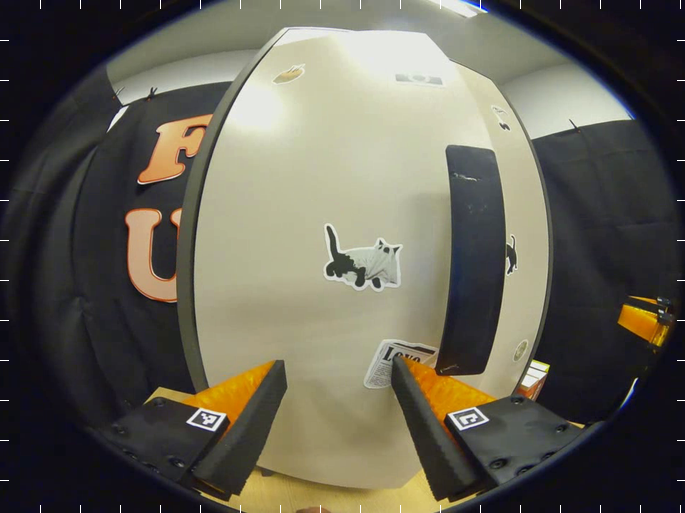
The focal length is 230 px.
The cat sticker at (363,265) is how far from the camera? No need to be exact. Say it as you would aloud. fifteen centimetres
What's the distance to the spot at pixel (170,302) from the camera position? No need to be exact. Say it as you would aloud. fifty-two centimetres
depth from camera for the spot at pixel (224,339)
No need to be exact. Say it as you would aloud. thirteen centimetres
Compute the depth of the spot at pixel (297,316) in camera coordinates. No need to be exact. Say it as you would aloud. fourteen centimetres
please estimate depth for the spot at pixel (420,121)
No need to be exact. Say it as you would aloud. sixteen centimetres
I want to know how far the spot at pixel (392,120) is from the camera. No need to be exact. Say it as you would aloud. sixteen centimetres
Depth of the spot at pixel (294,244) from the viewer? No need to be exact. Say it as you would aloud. fourteen centimetres
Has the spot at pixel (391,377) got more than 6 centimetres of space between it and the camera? yes
